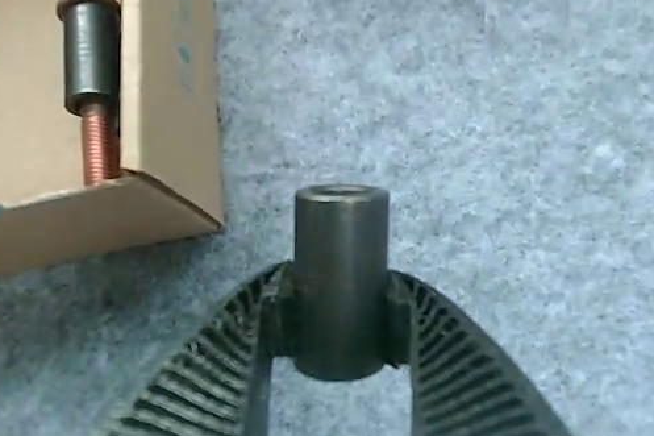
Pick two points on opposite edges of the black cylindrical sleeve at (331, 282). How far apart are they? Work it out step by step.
Real size ≈ 1.8 cm
Endpoints: (291, 282), (387, 283)
Size in pixels = √((387 - 291)² + (283 - 282)²) = 96 px
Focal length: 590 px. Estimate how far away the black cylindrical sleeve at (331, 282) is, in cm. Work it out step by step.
Depth = focal length × real size / size in pixels = 590 × 1.8 / 96 = 11.1 cm
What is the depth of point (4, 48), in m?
0.216
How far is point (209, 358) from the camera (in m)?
0.094
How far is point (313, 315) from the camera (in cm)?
11.1
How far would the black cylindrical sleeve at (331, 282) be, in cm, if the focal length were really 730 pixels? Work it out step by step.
Depth = focal length × real size / size in pixels = 730 × 1.8 / 96 = 13.7 cm
